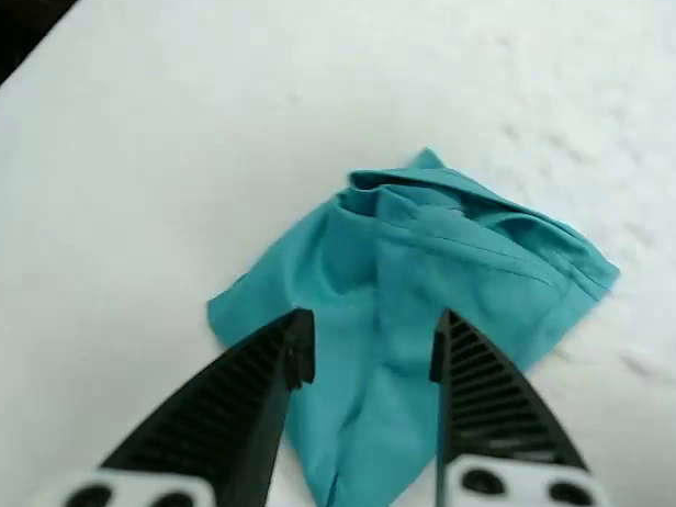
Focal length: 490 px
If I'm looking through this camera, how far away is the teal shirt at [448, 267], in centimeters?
It's roughly 23.0 centimeters from the lens.
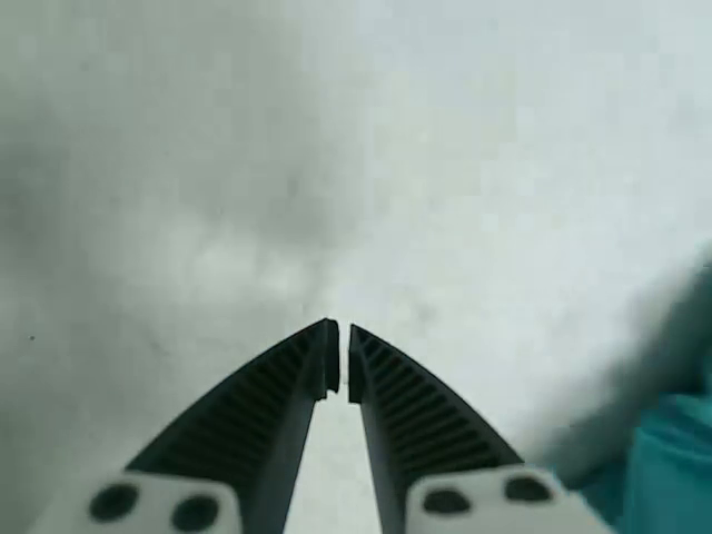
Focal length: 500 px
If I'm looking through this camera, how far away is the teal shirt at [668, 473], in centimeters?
It's roughly 15.5 centimeters from the lens.
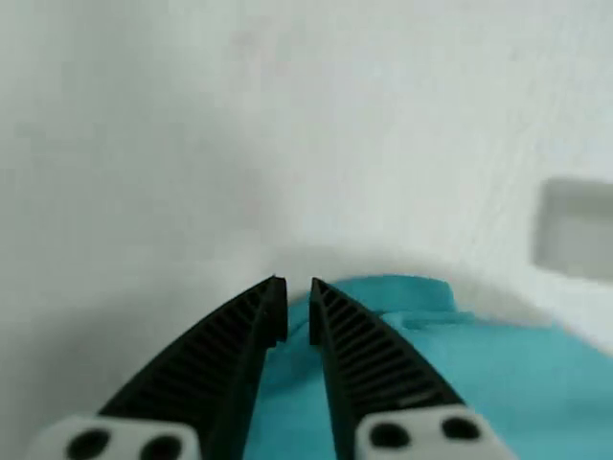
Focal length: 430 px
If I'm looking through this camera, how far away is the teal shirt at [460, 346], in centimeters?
It's roughly 14.5 centimeters from the lens.
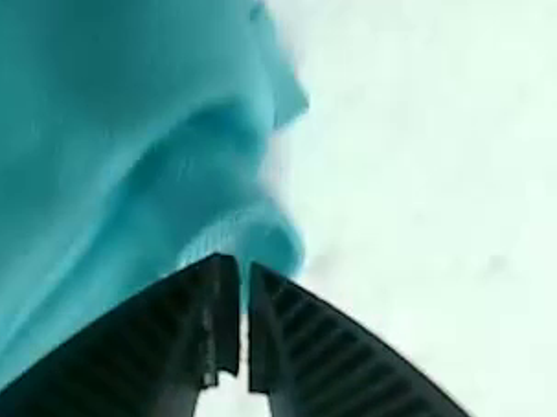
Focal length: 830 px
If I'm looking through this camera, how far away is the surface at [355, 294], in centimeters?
It's roughly 20.4 centimeters from the lens.
